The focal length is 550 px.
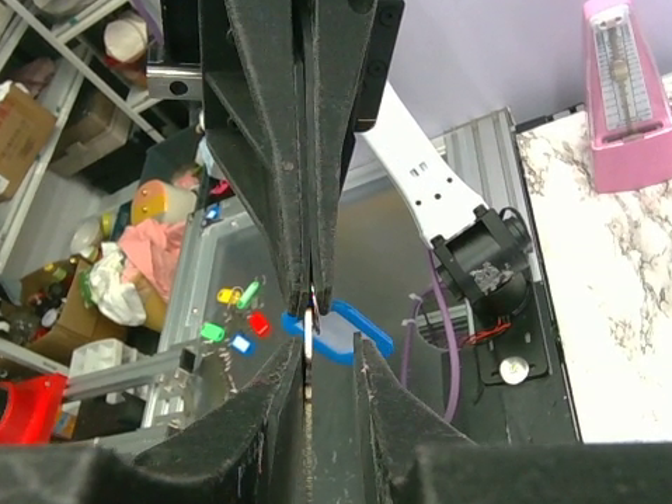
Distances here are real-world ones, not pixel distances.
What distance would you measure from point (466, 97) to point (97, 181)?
2.628m

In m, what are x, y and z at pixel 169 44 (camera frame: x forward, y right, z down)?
(0.180, -0.053, -0.066)

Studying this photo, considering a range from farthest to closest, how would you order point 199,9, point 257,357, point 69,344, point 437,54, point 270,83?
1. point 69,344
2. point 257,357
3. point 437,54
4. point 199,9
5. point 270,83

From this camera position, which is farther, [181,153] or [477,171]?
[181,153]

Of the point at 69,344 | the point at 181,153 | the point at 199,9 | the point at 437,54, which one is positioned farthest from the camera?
the point at 181,153

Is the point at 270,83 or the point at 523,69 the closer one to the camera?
the point at 270,83

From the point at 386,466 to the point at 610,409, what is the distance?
507 mm

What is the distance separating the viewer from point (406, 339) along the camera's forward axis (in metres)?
0.642

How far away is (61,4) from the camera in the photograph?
2.212 metres

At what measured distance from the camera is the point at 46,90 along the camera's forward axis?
2546 mm

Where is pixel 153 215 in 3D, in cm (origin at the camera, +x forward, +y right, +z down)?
(225.9, -73.8, -14.6)

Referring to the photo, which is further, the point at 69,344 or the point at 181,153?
the point at 181,153

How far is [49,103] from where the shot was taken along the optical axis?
2446 millimetres

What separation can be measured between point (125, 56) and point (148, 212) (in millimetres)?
645

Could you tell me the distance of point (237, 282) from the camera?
34.01 inches

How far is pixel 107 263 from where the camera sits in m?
2.051

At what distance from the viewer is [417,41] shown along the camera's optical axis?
0.685 metres

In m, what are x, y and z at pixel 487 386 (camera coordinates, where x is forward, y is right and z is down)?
(0.563, 0.158, 0.140)

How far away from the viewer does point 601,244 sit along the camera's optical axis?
0.584 meters

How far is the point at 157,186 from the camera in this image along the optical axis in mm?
2358

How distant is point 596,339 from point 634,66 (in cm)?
26.1

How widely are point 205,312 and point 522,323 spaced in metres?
0.496

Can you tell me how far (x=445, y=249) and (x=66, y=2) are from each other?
227.5cm
